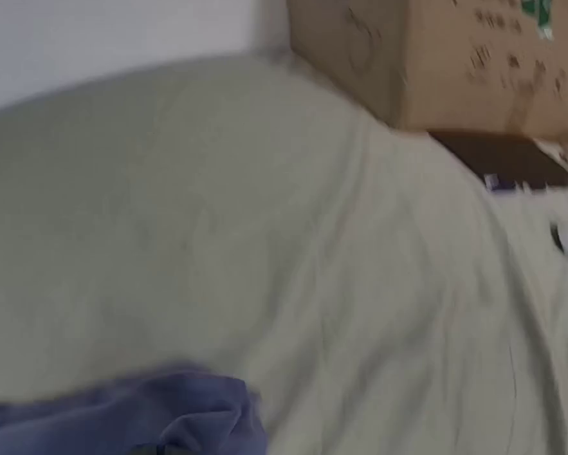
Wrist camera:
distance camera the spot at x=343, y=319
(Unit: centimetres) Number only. 30.1
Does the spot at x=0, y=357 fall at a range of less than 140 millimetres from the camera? No.
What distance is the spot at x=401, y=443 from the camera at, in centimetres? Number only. 22.4
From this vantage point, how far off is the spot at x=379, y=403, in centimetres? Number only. 24.6
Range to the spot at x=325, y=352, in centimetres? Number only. 27.6
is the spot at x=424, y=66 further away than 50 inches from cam No.
